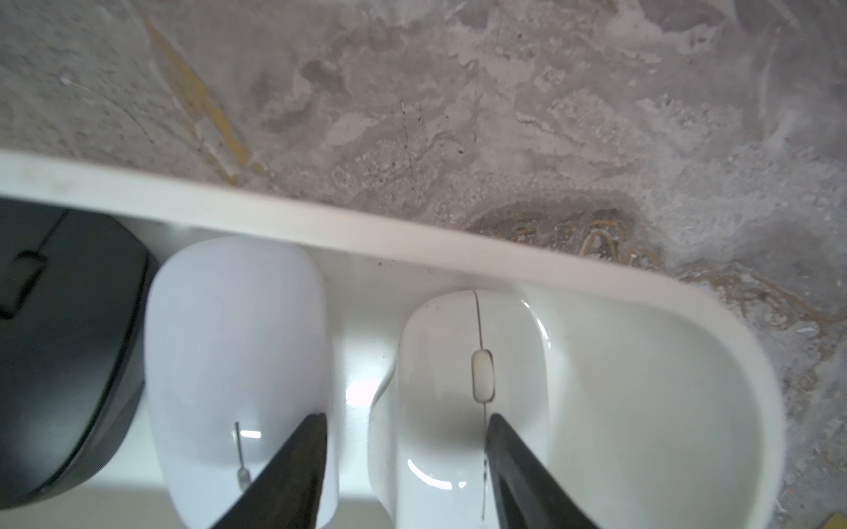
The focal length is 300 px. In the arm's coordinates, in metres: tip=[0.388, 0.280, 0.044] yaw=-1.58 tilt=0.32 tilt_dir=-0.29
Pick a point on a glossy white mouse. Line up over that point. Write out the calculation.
Glossy white mouse: pixel (435, 357)
Spot straight below the gripper: (409, 429)
Offset right in the picture ≈ 0.009 m
Offset up in the picture ≈ 0.021 m
Picture right, in the arm's axes = (cos(yaw), sin(yaw)) = (cos(-1.58), sin(-1.58)) = (-0.009, -1.000)
Picture up, in the arm's axes = (-sin(yaw), cos(yaw)) = (1.000, -0.009)
Move = offset right × picture right + offset up × picture up = 0.009 × (-0.009, -1.000) + 0.021 × (1.000, -0.009) = (0.021, -0.009) m
New position = tip + move = (0.388, 0.280) + (0.021, -0.009) = (0.409, 0.271) m
Distance to move = √(0.021² + (-0.009)²) = 0.023 m
Already lined up (within 0.02 m)? 0.023 ≥ 0.02, so no
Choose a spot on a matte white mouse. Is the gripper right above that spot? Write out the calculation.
Matte white mouse: pixel (237, 329)
Spot straight below the gripper: (409, 429)
Offset right in the picture ≈ -0.051 m
Offset up in the picture ≈ 0.032 m
Picture right, in the arm's axes = (cos(yaw), sin(yaw)) = (cos(-1.58), sin(-1.58)) = (-0.009, -1.000)
Picture up, in the arm's axes = (-sin(yaw), cos(yaw)) = (1.000, -0.009)
Move = offset right × picture right + offset up × picture up = -0.051 × (-0.009, -1.000) + 0.032 × (1.000, -0.009) = (0.032, 0.051) m
New position = tip + move = (0.388, 0.280) + (0.032, 0.051) = (0.420, 0.331) m
Distance to move = √(0.032² + 0.051²) = 0.060 m
Lined up (within 0.02 m)? 0.060 ≥ 0.02, so no
